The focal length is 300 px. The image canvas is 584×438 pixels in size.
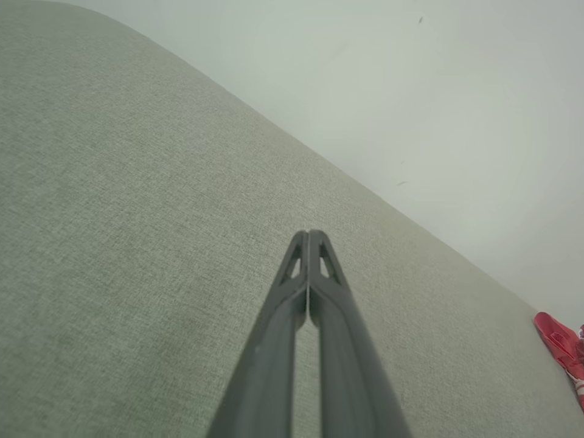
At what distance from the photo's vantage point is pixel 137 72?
31.4cm

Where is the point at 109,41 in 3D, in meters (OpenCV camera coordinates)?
(-0.206, -0.201, 0.337)

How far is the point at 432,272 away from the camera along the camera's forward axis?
1.221ft

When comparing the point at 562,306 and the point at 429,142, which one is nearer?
the point at 429,142

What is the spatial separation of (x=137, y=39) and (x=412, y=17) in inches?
17.22

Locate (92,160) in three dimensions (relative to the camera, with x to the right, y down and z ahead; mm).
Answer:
(-134, -39, 200)

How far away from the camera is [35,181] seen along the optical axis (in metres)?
0.171

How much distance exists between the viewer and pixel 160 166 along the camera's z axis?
0.229 meters

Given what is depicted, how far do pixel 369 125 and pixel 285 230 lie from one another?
0.426m

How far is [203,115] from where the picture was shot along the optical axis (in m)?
0.321

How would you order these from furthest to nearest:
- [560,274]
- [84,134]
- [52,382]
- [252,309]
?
1. [560,274]
2. [84,134]
3. [252,309]
4. [52,382]

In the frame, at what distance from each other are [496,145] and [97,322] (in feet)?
2.339

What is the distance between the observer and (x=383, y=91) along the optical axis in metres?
0.564

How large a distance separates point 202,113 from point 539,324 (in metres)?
0.626

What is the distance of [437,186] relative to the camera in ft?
2.123

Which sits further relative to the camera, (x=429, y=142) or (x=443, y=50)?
(x=429, y=142)

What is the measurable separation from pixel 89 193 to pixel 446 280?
400mm

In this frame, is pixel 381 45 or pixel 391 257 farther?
pixel 381 45

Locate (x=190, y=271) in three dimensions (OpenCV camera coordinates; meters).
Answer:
(-0.064, 0.033, 0.185)

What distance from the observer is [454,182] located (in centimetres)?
63.8

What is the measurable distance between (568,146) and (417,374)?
642 millimetres

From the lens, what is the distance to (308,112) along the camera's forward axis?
0.597m

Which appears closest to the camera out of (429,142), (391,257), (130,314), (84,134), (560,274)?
(130,314)
